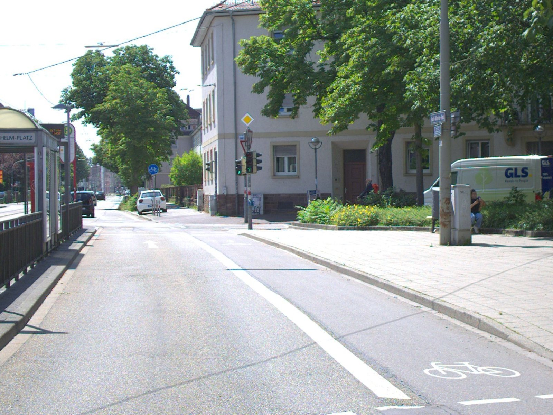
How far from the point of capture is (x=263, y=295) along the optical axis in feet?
55.5

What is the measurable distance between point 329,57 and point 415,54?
2021 centimetres

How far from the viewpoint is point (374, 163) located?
58.5 meters

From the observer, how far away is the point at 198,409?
842cm

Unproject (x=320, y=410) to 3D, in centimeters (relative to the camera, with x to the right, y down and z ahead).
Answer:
(32, 147, 861)

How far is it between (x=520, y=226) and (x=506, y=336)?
17.2m

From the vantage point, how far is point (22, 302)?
14.6m

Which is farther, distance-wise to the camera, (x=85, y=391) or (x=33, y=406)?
(x=85, y=391)

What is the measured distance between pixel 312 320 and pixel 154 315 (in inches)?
76.1

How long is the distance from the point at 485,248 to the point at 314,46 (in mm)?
27921

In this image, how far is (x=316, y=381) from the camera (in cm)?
983

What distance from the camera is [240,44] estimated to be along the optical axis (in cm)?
5966

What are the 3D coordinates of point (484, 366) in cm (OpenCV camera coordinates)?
(188, 142, 1066)

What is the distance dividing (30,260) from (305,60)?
111 ft

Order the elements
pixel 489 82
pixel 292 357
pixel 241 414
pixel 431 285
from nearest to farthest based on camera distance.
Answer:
pixel 241 414
pixel 292 357
pixel 431 285
pixel 489 82

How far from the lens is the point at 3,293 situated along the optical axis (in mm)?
14294

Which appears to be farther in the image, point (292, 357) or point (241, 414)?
point (292, 357)

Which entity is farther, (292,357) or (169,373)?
(292,357)

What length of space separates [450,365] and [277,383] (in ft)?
6.16

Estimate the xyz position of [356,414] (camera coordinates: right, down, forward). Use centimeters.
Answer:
(56, 145, 836)

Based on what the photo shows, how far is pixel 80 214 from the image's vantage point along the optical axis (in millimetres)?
32738

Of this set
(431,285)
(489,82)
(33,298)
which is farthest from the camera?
(489,82)

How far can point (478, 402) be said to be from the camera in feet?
29.0
